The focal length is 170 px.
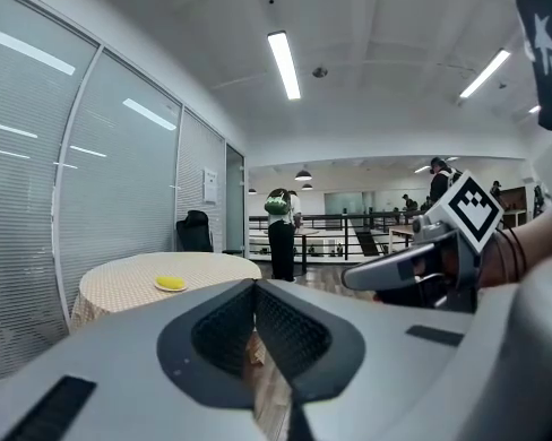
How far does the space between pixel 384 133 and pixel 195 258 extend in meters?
3.811

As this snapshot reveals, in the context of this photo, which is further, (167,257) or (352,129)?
(352,129)

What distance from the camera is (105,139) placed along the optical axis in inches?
30.13

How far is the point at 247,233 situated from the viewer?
358.4 cm

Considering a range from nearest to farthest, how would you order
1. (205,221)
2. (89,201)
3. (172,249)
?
(89,201)
(172,249)
(205,221)

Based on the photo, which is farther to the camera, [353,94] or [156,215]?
[353,94]

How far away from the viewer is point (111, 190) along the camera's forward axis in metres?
0.879

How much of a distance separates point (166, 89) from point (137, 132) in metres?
0.651

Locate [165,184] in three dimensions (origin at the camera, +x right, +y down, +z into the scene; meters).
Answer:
(-1.072, -0.331, 1.423)

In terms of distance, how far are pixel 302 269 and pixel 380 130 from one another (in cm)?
306.4

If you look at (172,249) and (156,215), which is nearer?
(156,215)

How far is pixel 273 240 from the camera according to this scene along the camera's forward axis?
235.3 cm

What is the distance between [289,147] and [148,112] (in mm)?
2771

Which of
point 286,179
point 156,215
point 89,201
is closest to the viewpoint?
point 89,201

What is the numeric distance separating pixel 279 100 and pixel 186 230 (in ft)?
10.466

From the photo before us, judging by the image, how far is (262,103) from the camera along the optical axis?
10.294 ft

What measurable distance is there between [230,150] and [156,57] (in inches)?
79.04

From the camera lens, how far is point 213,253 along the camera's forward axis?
1.301 meters

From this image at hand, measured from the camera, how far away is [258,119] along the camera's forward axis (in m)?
3.452

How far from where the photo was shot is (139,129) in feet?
3.414

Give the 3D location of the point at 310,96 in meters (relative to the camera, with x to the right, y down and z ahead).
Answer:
(0.818, -2.577, 3.068)

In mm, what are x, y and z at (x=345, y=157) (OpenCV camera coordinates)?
(1402, -1199, 3175)

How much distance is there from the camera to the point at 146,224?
4.031 ft
